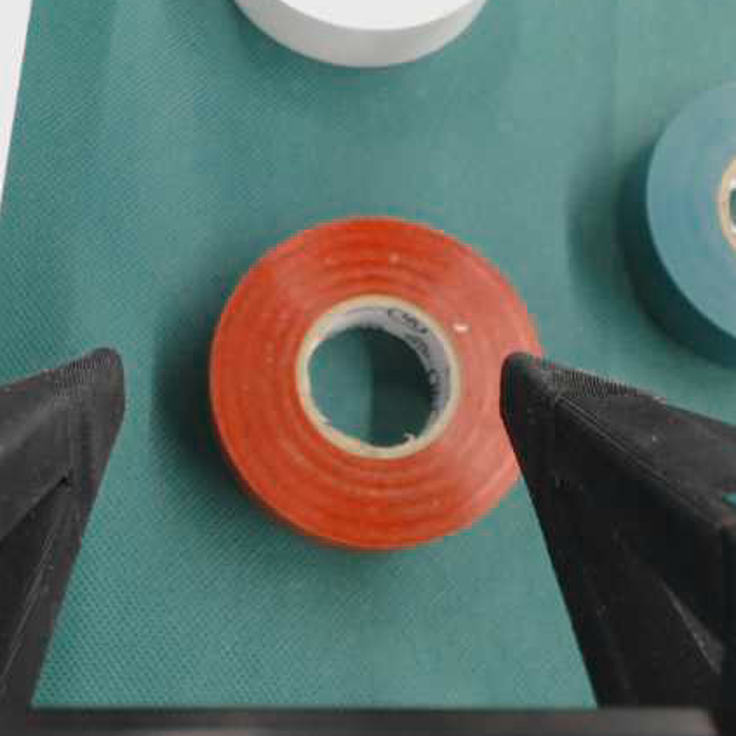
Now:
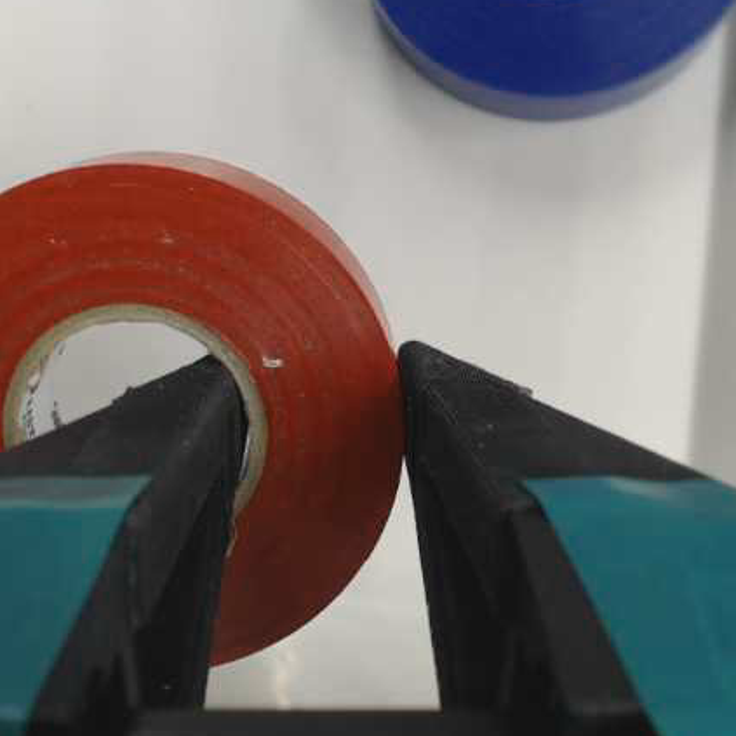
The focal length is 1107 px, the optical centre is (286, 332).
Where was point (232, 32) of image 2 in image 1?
out of view
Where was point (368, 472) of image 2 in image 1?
moved
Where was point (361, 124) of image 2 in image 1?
out of view
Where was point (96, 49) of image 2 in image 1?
out of view
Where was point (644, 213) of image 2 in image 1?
out of view
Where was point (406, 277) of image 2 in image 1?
out of view
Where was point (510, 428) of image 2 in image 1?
on the gripper
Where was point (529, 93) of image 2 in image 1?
out of view
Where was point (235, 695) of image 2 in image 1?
out of view
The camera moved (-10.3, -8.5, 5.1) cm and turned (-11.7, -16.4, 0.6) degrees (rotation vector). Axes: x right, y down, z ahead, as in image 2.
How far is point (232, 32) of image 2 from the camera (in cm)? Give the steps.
Match in image 1: out of view, so can't triangulate
Depth ≈ 22.6 cm
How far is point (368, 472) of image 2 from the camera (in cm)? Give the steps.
Match in image 1: it moved, so can't triangulate
Depth ≈ 13.2 cm
